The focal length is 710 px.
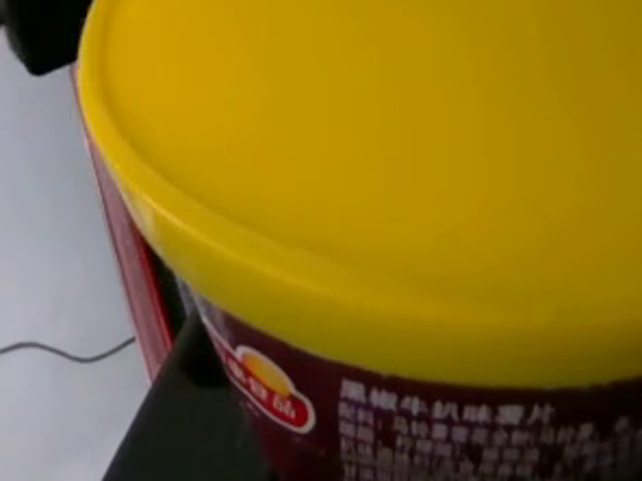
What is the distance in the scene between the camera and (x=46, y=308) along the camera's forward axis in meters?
1.462

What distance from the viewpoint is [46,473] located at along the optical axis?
1293 millimetres

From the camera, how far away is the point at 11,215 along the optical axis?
160.1cm

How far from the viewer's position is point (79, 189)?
1.596 m

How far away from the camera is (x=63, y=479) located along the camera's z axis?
1279 mm

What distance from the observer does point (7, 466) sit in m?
1.315

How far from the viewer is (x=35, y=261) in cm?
152.6

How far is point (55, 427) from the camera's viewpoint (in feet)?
4.368

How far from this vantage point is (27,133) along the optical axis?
1.719 m
